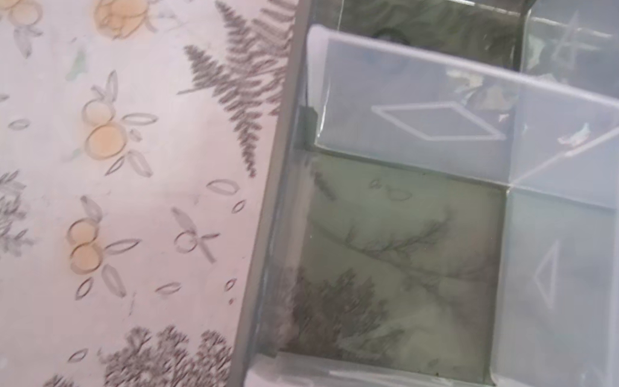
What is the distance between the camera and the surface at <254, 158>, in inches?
It's about 5.5 in away.
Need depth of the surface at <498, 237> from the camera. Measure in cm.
Roughly 13.2 cm.
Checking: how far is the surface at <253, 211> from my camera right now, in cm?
I'd estimate 13.6 cm.
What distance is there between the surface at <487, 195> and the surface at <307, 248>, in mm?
63 mm or so.
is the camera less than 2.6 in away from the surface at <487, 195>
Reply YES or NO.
NO.
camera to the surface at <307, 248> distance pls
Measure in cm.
Somewhere near 13.1 cm.
